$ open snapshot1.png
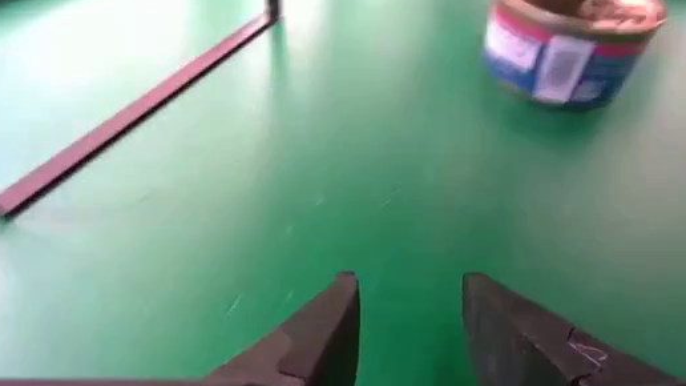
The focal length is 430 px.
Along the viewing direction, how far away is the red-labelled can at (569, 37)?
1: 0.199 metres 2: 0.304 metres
1: 0.199 metres
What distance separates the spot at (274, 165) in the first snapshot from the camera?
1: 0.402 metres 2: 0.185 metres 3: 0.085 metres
2: 0.185 metres
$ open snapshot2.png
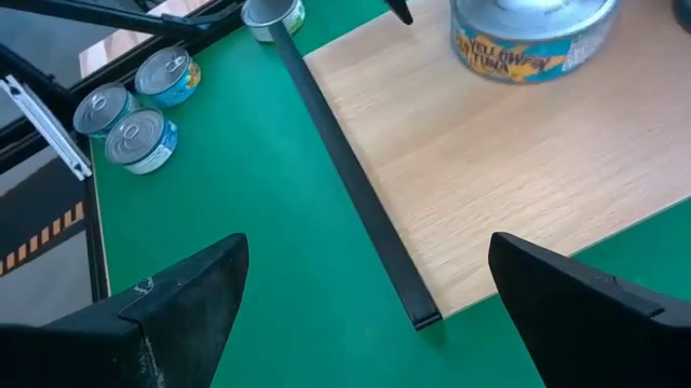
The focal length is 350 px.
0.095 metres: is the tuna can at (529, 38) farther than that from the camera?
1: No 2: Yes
2: Yes
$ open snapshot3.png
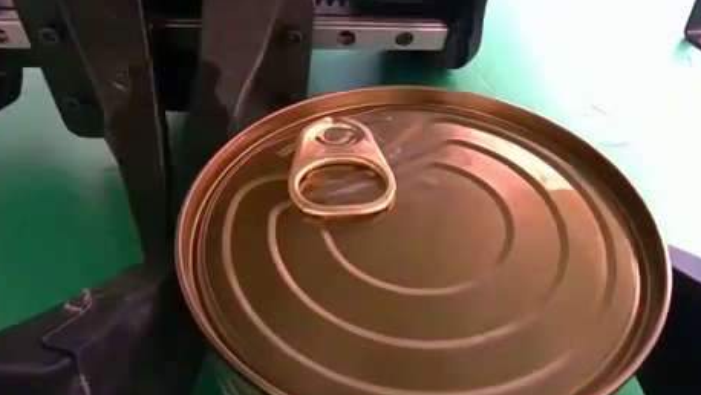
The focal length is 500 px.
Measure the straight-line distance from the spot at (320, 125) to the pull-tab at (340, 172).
0.014 metres
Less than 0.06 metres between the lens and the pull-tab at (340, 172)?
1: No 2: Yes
1: No
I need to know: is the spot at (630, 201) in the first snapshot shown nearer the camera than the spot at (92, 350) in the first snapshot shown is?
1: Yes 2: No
2: No
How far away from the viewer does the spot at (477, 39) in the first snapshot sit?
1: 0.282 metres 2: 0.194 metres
1: 0.282 metres
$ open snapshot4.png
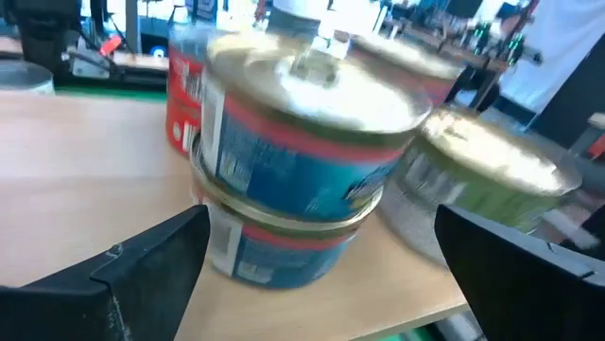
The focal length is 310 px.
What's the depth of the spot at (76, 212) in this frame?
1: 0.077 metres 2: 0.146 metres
2: 0.146 metres
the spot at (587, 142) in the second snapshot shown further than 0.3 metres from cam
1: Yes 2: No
2: No
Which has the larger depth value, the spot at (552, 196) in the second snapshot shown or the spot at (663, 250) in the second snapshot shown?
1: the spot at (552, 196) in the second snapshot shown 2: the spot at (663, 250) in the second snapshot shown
2: the spot at (663, 250) in the second snapshot shown
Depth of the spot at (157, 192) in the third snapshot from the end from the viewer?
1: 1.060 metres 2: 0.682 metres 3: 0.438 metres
3: 0.438 metres
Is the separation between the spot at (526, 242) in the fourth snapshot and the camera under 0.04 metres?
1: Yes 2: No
2: No
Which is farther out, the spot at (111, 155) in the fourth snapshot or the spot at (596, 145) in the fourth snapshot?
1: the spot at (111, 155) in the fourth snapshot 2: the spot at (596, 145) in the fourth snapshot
2: the spot at (596, 145) in the fourth snapshot
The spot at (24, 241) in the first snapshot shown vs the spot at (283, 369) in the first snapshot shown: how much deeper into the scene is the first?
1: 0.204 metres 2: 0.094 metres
2: 0.094 metres
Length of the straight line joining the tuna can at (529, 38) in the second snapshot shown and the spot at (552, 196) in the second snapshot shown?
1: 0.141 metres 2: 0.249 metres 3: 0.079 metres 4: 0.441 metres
3: 0.079 metres
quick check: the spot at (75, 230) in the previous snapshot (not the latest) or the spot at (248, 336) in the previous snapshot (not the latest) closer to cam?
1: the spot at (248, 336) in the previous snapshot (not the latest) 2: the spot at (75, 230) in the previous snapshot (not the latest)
1: the spot at (248, 336) in the previous snapshot (not the latest)
